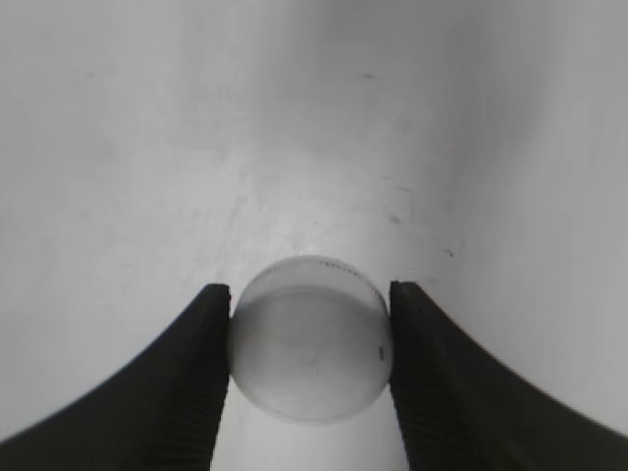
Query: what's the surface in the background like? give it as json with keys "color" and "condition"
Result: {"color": "light grey", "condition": "marked with small dark scuffs"}
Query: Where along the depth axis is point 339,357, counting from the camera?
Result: Its depth is about 11 centimetres.
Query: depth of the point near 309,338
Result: Roughly 11 centimetres.
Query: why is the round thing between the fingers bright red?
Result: it's not red, it's a pale grey.
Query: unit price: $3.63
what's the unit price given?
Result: $3.63
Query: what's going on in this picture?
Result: a gripper's two dark fingers are on either side of a round, pale grey object above a light, scuffed surface.
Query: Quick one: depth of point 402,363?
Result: Around 11 centimetres.
